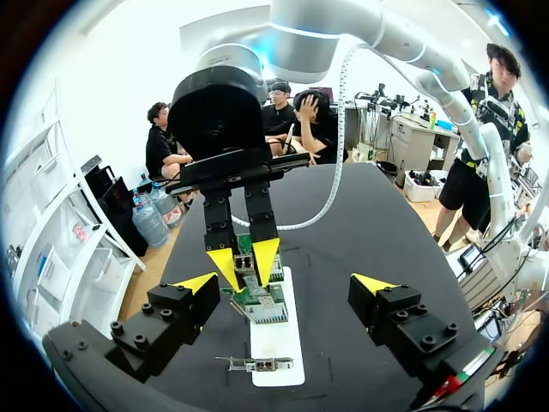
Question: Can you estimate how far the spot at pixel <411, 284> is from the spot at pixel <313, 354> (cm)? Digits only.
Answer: 23.3

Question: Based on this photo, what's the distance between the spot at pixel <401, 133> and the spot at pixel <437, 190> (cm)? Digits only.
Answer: 72.3

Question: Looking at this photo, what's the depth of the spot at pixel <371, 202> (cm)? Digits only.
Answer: 47.5

